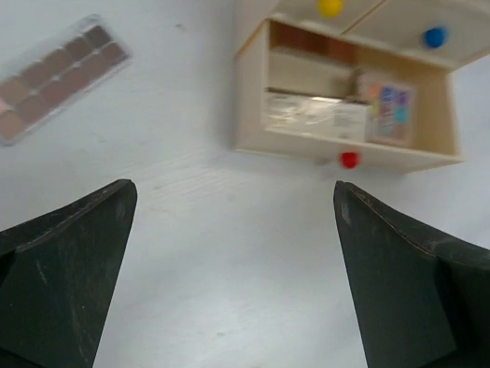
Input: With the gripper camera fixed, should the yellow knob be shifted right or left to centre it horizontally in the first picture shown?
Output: left
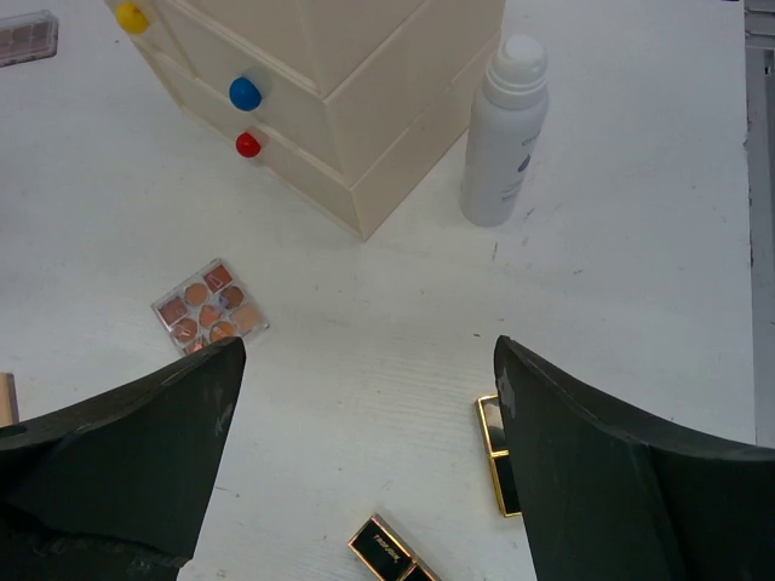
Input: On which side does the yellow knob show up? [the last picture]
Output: left
